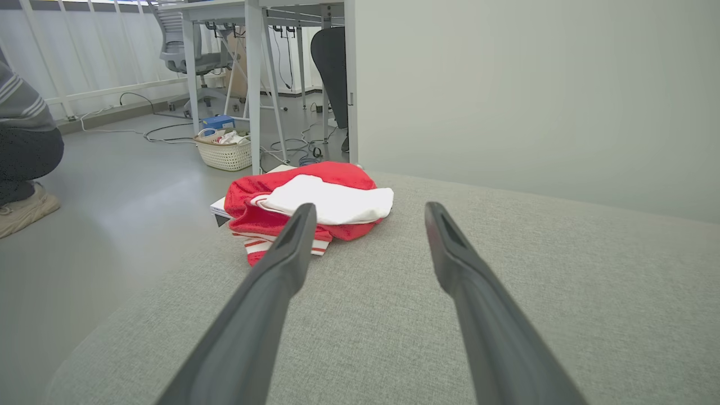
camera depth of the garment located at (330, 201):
313 millimetres
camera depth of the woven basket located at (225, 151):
1359 millimetres
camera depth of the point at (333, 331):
243 millimetres
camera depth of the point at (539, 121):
588 millimetres
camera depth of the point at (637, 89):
487 millimetres
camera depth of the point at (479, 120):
642 millimetres
